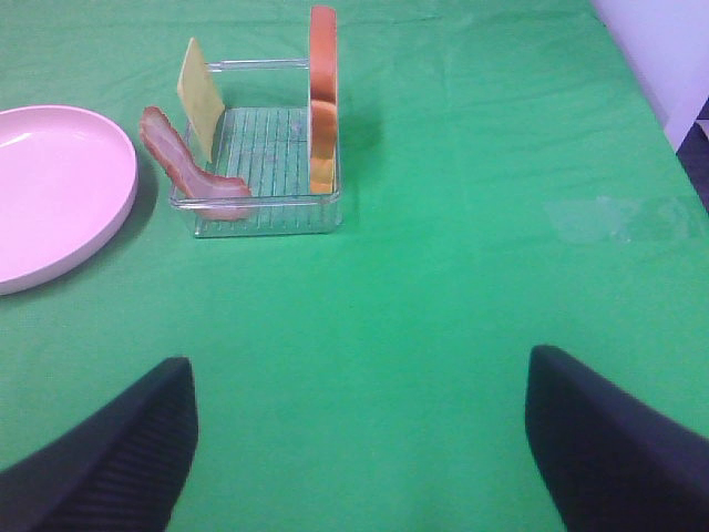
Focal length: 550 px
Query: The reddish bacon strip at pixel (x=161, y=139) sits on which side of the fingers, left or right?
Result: left
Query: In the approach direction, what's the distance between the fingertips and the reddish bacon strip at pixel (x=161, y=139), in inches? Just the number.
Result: 12.6
